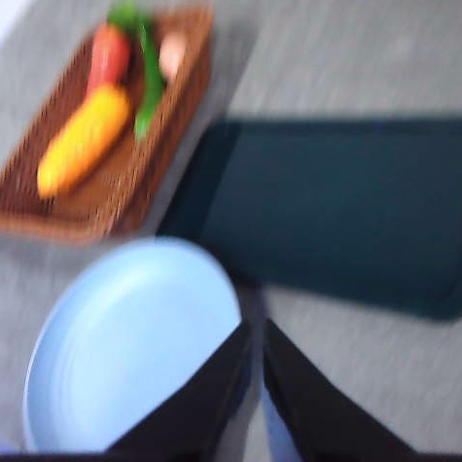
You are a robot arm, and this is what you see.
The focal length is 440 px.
How far is the fingertip position from the tray at (354, 210)? Roughly is fine.
Answer: ~22 centimeters
left/right distance from the fingertips to the basket at (9, 203)
Roughly is fine.
Answer: 26 centimeters to the left
Tool tip moves 72 centimeters along its heading. Still short of the basket at (9, 203) afterwards?
Answer: nope
